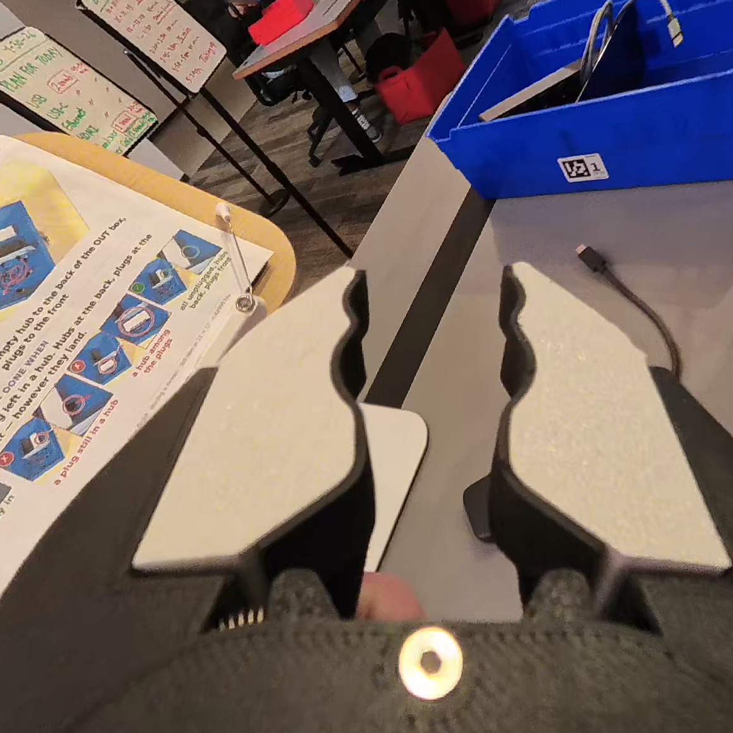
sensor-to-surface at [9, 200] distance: 36 cm.
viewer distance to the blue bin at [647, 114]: 33 cm.
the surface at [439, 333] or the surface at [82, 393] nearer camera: The surface at [82, 393].
